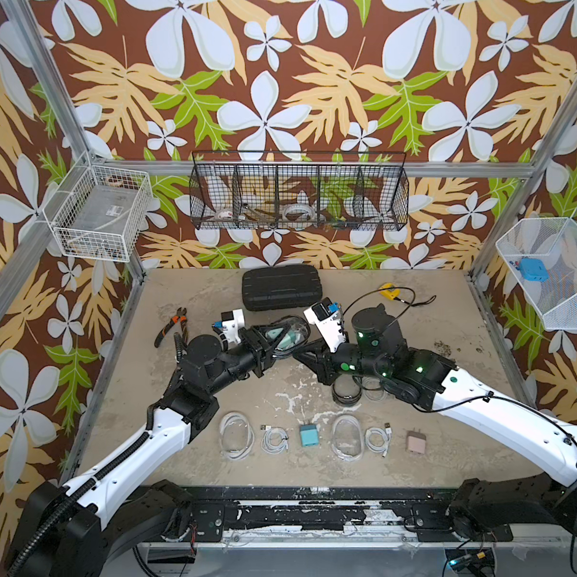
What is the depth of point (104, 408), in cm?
93.5
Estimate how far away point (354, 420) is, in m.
0.88
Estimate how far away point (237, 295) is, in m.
1.16
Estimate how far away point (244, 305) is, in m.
1.11
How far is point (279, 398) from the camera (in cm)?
94.1
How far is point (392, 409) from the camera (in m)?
0.92
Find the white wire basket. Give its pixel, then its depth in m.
(101, 213), 0.870 m
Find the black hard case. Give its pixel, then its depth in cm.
(263, 288), 111.7 cm
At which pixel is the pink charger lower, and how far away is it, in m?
(416, 440), 0.855 m
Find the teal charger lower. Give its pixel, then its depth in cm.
(309, 433), 86.4 cm
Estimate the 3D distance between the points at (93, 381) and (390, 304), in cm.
92.7
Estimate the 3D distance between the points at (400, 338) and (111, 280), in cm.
91.9
